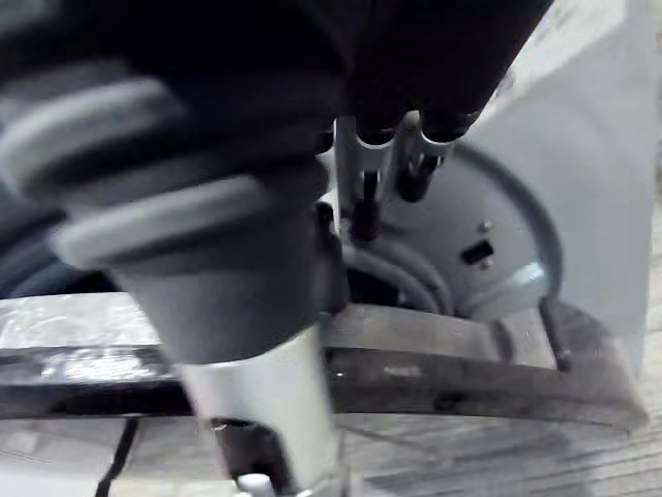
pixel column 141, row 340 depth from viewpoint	10.7 cm
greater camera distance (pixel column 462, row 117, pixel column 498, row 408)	Pixel column 498, row 408
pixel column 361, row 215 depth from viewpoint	14.4 cm
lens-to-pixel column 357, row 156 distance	11.0 cm
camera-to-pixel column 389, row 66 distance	7.1 cm
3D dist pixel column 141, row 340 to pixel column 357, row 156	9.8 cm
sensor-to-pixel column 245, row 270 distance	6.2 cm
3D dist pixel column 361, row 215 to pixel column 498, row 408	9.6 cm
